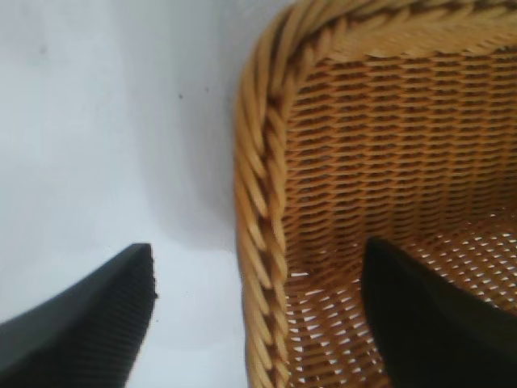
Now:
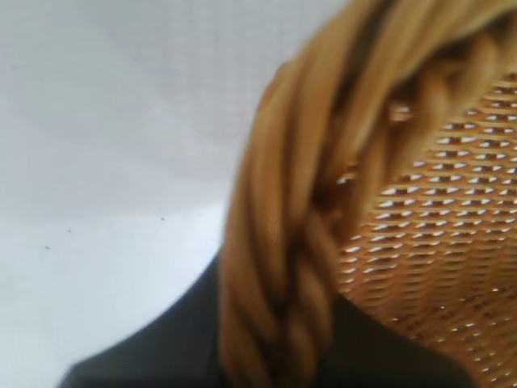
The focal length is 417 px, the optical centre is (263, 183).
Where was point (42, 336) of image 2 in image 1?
[157, 185]
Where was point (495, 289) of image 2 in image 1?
out of view
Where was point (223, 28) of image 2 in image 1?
out of view
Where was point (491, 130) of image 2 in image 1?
out of view
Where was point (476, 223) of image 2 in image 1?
out of view
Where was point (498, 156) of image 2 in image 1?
out of view
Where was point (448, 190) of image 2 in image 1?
out of view
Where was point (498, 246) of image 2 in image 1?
out of view
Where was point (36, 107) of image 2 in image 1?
out of view
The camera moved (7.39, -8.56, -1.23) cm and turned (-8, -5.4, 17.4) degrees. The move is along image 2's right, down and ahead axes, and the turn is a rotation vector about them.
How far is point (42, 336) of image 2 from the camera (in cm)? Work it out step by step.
Match in image 1: (157, 185)
Lens distortion: small
Without the rotation = (157, 185) rotated by (8, 5.4, -17.4) degrees = (194, 153)
Shift in y = 153 - 336 = -183 px
Pixels from centre = 153 - 183 = -30 px
Depth = (focal length · move down - pixels from centre · move ahead) / shift = (417 · (-8.56) - (-30) · (-1.23)) / (-183) = (-3569.52 - 36.9) / (-183) = -3606.42 / (-183) = 19.7 cm
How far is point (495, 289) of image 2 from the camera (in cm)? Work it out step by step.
Match in image 1: out of view, so can't triangulate
Depth ≈ 23.7 cm
